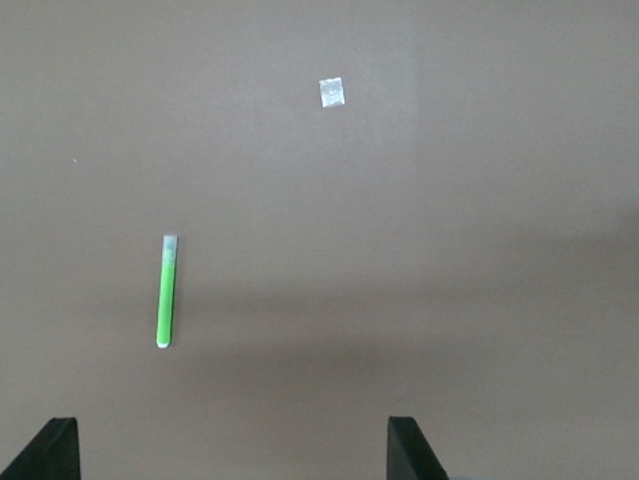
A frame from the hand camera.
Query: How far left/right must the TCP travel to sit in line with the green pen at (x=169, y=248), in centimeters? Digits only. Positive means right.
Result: -10.3
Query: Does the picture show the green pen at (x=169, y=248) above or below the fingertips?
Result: above
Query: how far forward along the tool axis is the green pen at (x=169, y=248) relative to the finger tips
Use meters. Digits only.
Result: 0.438
